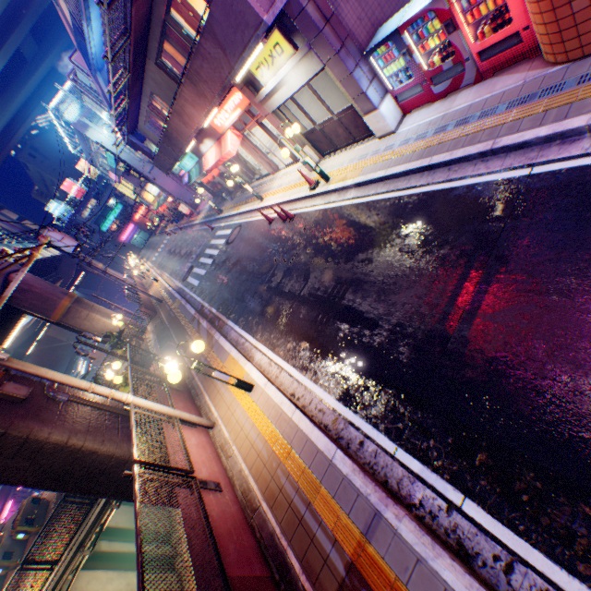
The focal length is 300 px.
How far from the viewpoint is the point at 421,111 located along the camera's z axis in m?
8.27

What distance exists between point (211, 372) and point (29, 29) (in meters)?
47.4

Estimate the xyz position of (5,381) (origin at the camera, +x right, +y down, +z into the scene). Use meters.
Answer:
(-7.77, 2.31, 7.91)

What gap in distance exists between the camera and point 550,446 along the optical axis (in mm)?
3219

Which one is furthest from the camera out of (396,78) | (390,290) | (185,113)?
(185,113)

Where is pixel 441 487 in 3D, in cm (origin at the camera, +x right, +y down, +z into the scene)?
(186, 244, 376)

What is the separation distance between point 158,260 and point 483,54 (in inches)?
1533

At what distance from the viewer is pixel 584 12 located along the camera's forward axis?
4641mm

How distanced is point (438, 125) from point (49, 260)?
139 ft

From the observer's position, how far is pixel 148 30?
10.8 meters

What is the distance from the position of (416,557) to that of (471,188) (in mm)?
6045

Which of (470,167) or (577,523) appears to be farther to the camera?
(470,167)

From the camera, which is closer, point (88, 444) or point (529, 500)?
point (529, 500)

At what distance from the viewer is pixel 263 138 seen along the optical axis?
19531 millimetres

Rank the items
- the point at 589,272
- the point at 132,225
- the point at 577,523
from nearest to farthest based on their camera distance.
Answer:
the point at 577,523, the point at 589,272, the point at 132,225

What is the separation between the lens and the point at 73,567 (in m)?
11.6

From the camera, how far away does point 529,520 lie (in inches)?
121

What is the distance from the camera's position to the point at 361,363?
5691 millimetres

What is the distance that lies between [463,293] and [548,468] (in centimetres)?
255

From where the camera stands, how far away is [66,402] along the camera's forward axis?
28.1ft

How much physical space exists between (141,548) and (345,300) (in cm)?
543

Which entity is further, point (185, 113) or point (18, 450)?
point (185, 113)

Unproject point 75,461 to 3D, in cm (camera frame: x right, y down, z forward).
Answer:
(-555, 417, 744)
